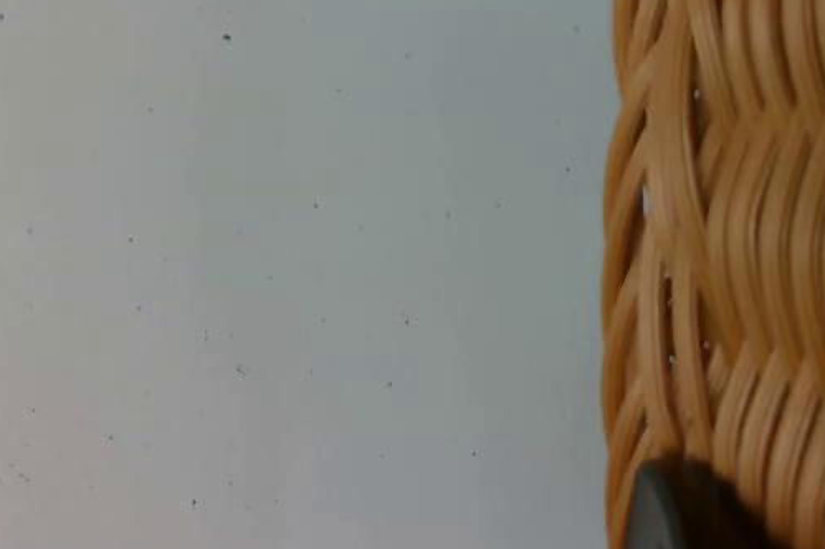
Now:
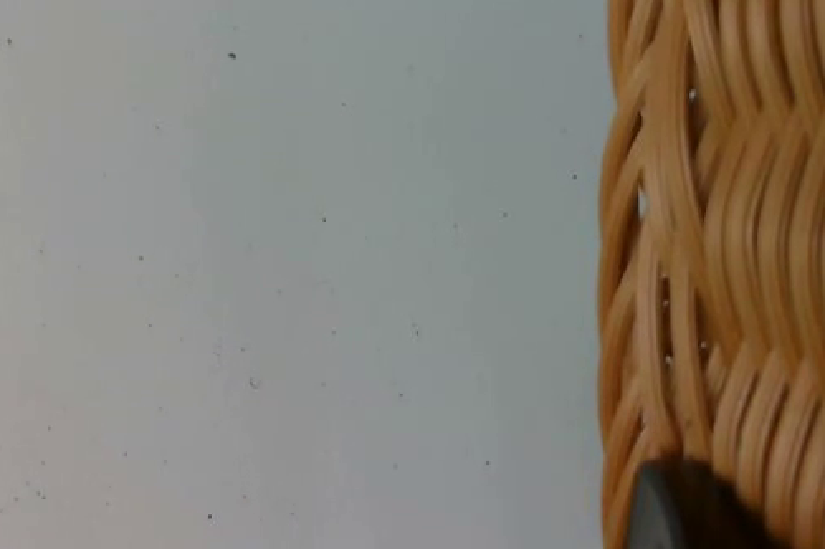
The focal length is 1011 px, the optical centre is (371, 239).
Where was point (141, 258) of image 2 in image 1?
[129, 245]
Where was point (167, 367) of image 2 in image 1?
[154, 355]
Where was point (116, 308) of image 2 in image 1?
[104, 294]
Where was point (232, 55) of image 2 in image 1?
[223, 43]
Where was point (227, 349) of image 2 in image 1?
[214, 338]
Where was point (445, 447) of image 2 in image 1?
[430, 440]
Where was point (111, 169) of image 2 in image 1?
[101, 155]
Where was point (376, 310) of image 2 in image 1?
[364, 302]
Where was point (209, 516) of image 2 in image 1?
[192, 504]
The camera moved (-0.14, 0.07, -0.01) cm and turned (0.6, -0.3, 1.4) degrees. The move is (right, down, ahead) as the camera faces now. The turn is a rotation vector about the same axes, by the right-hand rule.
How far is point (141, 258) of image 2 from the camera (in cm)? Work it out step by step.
In image 1: (129, 245)
Lens distortion: small
With the camera's turn undone = (129, 245) rotated by (-0.6, 0.3, -1.4) degrees = (135, 261)
Parallax in x = 135 - 141 = -6 px, too small to triangulate
Estimated depth ≈ 24.3 cm
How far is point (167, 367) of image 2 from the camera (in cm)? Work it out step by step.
In image 1: (154, 355)
Lens distortion: small
With the camera's turn undone = (154, 355) rotated by (-0.6, 0.3, -1.4) degrees = (162, 371)
Parallax in x = 162 - 167 = -5 px, too small to triangulate
Estimated depth ≈ 24.7 cm
